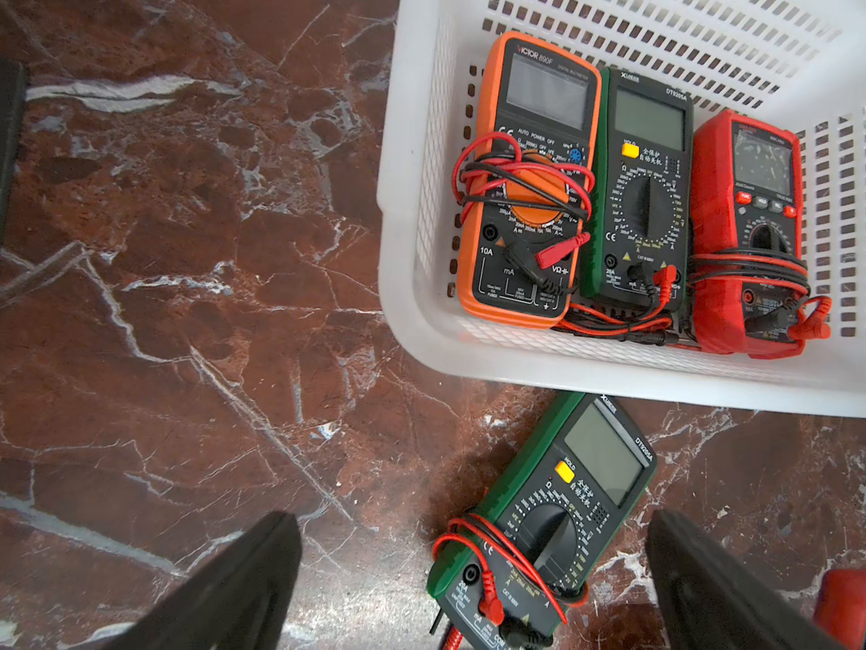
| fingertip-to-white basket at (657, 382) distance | 127 millimetres. |
